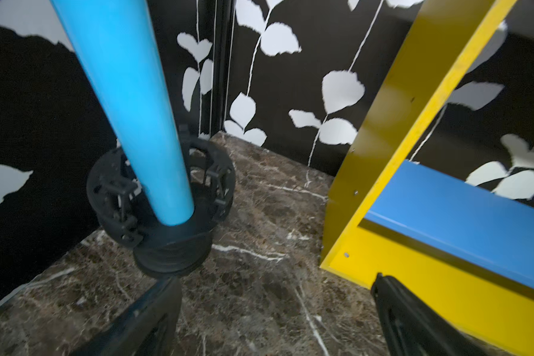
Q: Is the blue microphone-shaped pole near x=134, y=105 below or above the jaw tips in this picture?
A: The blue microphone-shaped pole near x=134, y=105 appears above the jaw tips in the picture.
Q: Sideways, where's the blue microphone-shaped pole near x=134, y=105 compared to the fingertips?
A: For the blue microphone-shaped pole near x=134, y=105: 76 mm to the left.
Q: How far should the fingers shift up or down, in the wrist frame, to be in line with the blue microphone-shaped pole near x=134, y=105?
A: Looks like 68 mm up.
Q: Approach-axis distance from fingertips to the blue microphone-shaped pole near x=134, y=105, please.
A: Still 49 mm.
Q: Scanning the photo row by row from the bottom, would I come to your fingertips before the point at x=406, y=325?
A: No.
